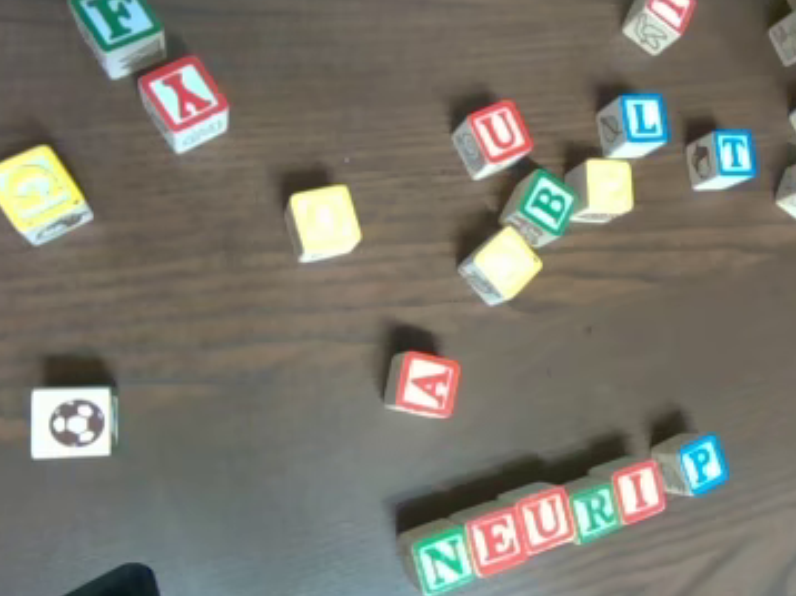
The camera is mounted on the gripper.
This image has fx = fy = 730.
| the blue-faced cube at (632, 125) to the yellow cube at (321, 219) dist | 20 cm |
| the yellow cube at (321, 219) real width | 3 cm |
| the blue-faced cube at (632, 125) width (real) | 4 cm |
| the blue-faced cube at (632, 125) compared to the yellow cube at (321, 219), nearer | The yellow cube |
